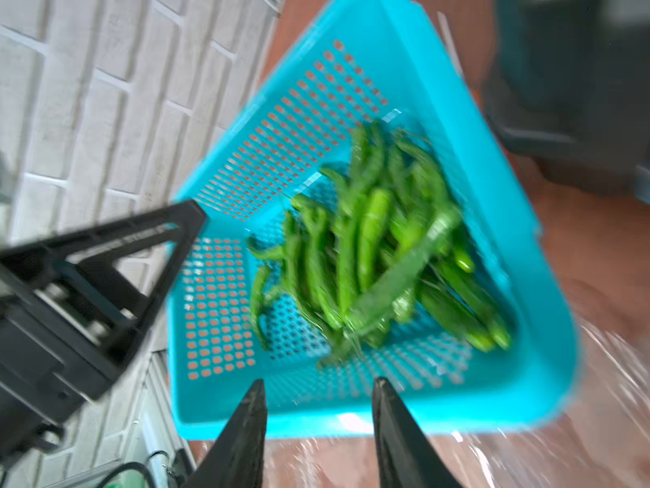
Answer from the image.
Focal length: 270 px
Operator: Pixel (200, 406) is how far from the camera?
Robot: About 0.292 m
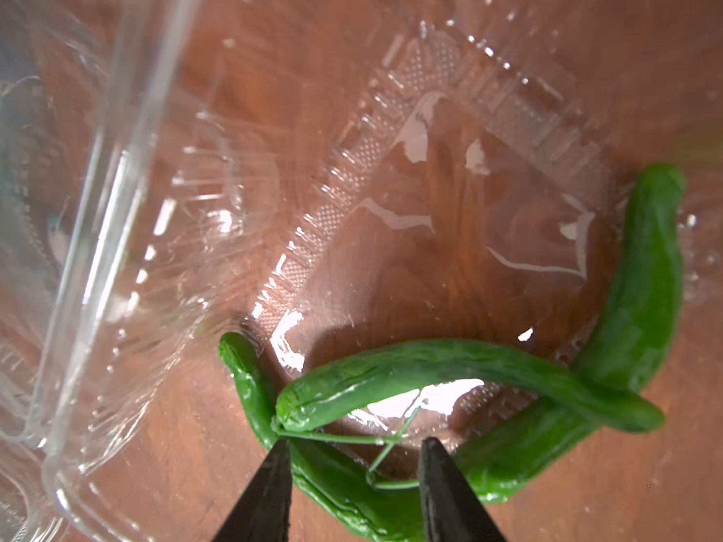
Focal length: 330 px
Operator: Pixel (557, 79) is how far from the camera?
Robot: About 0.081 m
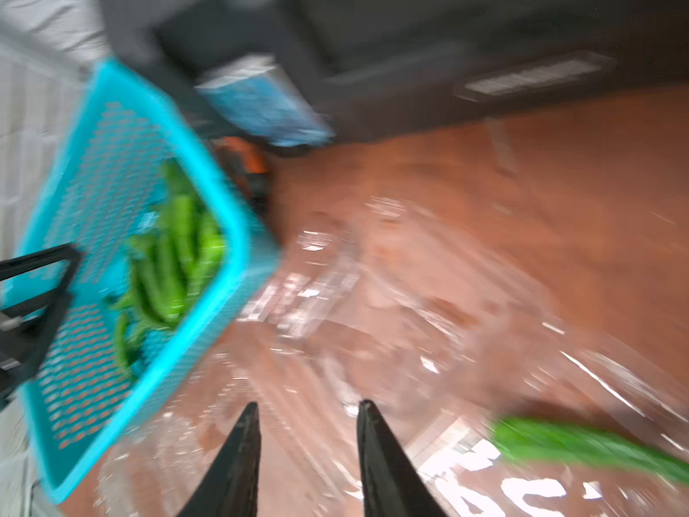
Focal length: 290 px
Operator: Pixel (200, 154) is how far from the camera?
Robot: About 0.186 m
